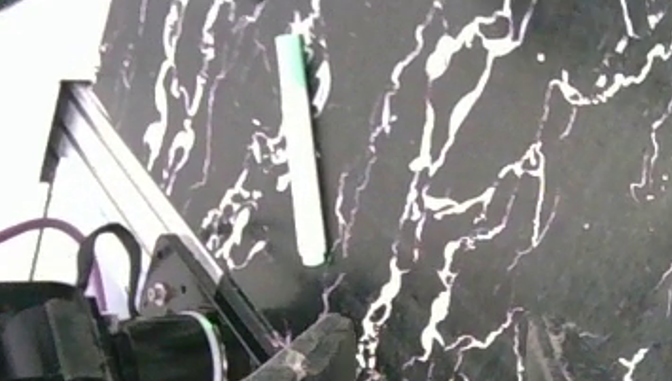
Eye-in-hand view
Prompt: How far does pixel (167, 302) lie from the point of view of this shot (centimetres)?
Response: Approx. 56.7cm.

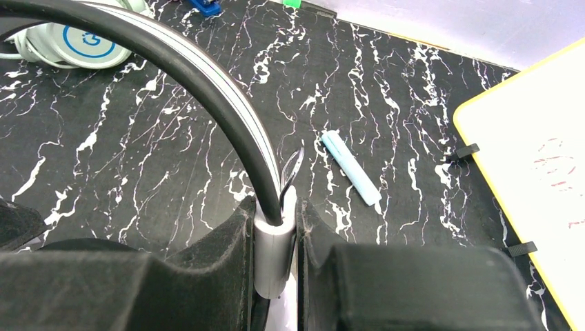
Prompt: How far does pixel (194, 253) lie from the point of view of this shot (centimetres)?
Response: Approx. 7.8cm.

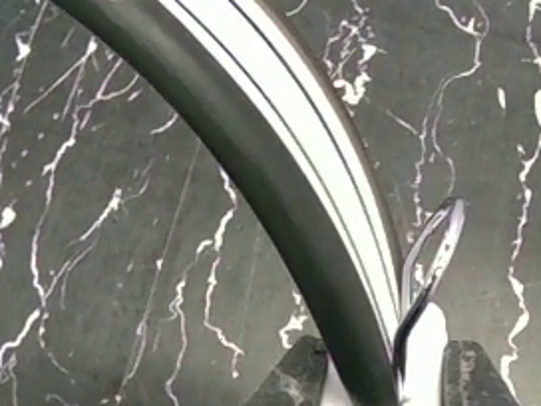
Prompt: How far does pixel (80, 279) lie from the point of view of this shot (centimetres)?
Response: Approx. 38.7cm.

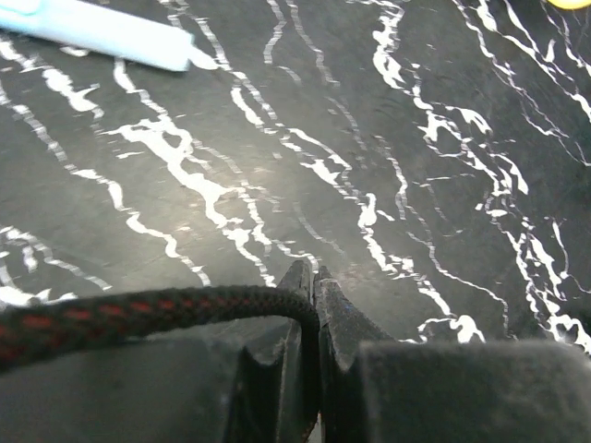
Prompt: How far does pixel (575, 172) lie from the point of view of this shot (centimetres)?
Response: Approx. 30.4cm.

